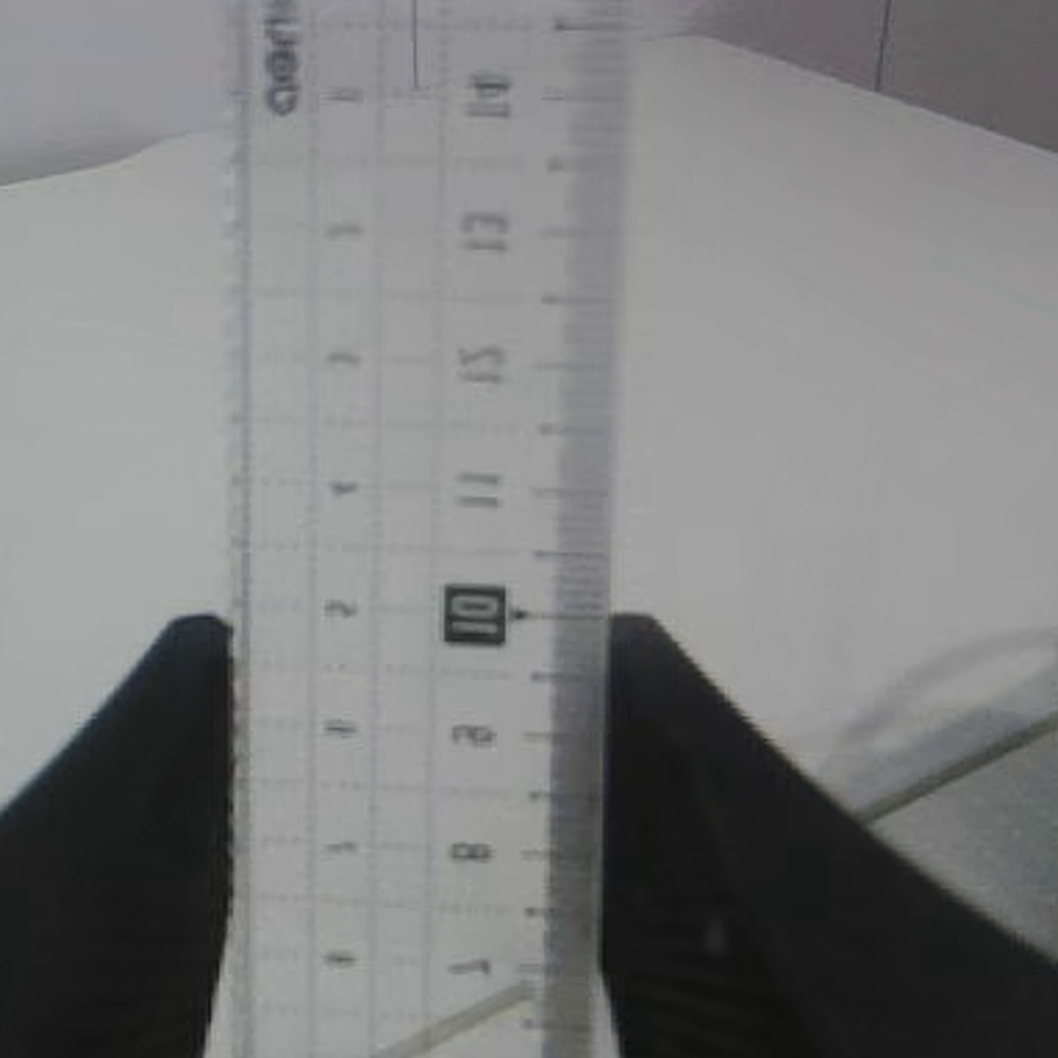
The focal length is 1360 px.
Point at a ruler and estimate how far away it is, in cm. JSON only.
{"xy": [426, 23], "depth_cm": 10.0}
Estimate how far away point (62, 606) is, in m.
0.430
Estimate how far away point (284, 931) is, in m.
0.117
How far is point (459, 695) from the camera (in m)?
0.111
